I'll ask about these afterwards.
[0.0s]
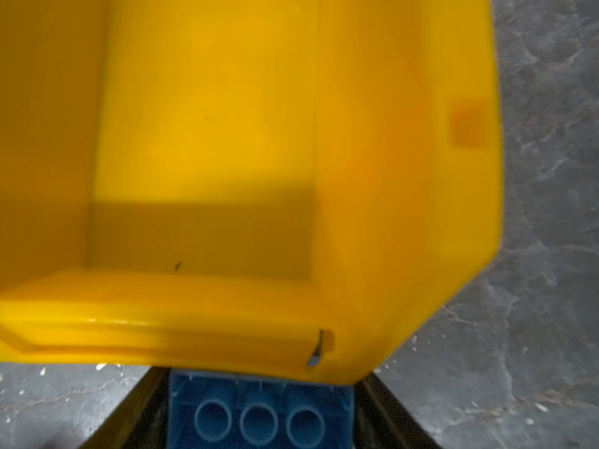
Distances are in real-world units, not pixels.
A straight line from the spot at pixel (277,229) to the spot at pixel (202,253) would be 1.3 inches long.
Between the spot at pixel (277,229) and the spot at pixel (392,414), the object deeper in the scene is the spot at pixel (277,229).
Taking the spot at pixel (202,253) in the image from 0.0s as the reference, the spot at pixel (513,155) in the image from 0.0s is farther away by 0.9 inches.
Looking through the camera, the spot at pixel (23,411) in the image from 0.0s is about 3.7 inches away.
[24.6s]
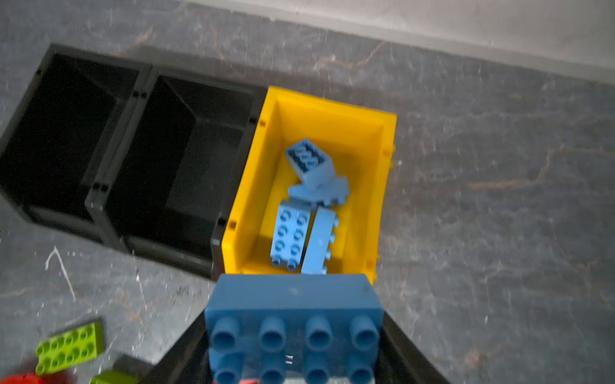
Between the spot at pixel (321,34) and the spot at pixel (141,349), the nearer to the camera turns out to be the spot at pixel (141,349).
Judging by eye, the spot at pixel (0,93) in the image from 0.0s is 2.4 inches from the camera.
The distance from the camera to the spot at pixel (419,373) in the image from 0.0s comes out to 4.6 inches.
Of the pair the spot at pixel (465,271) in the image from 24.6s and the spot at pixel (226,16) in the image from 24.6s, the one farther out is the spot at pixel (226,16) in the image from 24.6s.
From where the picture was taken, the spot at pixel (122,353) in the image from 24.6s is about 9.3 inches away.
